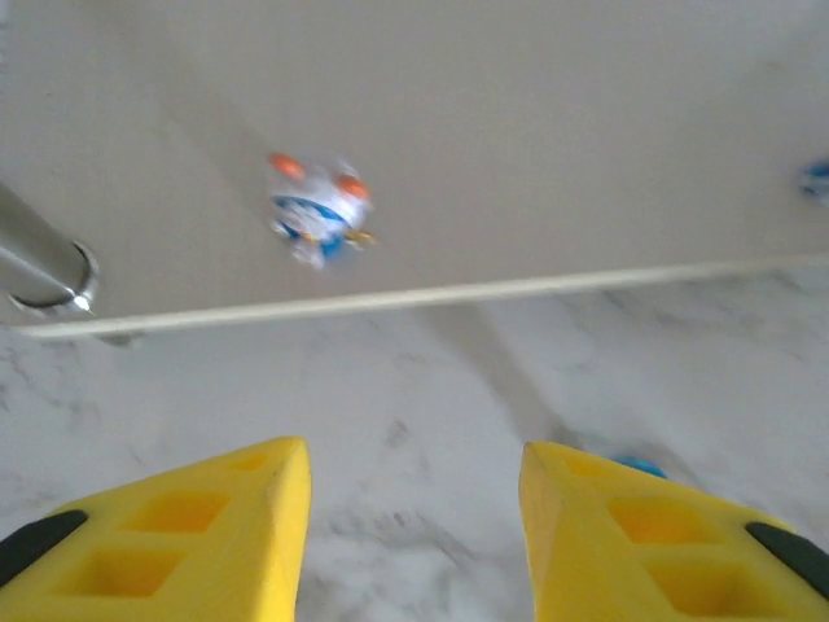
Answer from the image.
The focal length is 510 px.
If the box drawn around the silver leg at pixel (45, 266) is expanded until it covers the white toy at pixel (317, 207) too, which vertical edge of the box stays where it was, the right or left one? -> Left
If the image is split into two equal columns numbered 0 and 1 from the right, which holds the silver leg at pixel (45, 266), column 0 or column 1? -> Column 1
